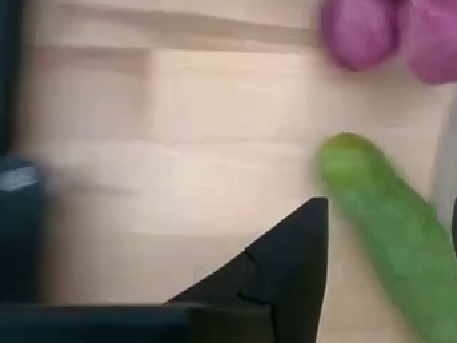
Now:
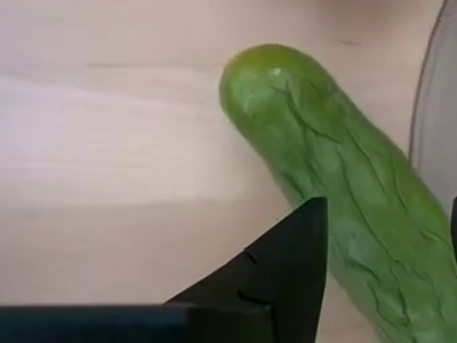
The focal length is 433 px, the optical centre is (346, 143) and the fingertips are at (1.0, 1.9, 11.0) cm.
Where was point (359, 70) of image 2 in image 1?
[396, 143]
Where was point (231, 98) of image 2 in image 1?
[324, 169]
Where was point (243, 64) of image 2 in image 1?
[332, 147]
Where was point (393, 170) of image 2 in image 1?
[421, 215]
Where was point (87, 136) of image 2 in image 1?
[217, 186]
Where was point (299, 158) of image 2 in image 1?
[366, 209]
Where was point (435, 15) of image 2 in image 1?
[447, 108]
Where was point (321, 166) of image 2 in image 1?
[380, 214]
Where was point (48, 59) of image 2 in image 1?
[196, 135]
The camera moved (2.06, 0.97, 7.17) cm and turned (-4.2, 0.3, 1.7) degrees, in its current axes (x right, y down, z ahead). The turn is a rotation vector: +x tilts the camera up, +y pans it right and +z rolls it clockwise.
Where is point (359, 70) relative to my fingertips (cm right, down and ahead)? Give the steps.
In image 1: (396, 143)
Lens distortion: small
Without the rotation = (396, 143) rotated by (4.2, -0.3, -1.7) degrees = (393, 110)
Shift in y = 110 - 70 = 40 px
Pixels from centre = 110 - 143 = -33 px
Depth = (focal length * move down - pixels from centre * move ahead) / shift = (433 * 0.97 - (-33) * 7.17) / 40 = (420.01 - (-236.61)) / 40 = 656.62 / 40 = 16.4 cm
Right of the camera = (x - centre x) * depth / focal length = (359 - 346) * 16.4 / 433 = 0.5 cm
Down from the camera = (y - centre y) * depth / focal length = (70 - 143) * 16.4 / 433 = -2.8 cm
From the fingertips = (right, down, depth) - fingertips = (0.5, -2.8, 16.4) - (1.0, 1.9, 11.0) = (-0.5, -4.7, 5.4) cm
Between the fingers? no
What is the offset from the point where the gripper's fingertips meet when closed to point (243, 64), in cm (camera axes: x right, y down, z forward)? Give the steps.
In image 1: (332, 147)
Lens distortion: small
Without the rotation = (332, 147) rotated by (4.2, -0.3, -1.7) degrees = (329, 116)
Shift in x = 329 - 243 = 86 px
Pixels from centre = 329 - 346 = -17 px
Depth = (focal length * move right - pixels from centre * move ahead) / shift = (433 * 2.06 - (-17) * 7.17) / 86 = (891.98 - (-121.89)) / 86 = 1013.87 / 86 = 11.8 cm
Right of the camera = (x - centre x) * depth / focal length = (243 - 346) * 11.8 / 433 = -2.8 cm
Down from the camera = (y - centre y) * depth / focal length = (64 - 143) * 11.8 / 433 = -2.2 cm
From the fingertips = (right, down, depth) - fingertips = (-2.8, -2.2, 11.8) - (1.0, 1.9, 11.0) = (-3.8, -4.1, 0.8) cm
Between the fingers? no
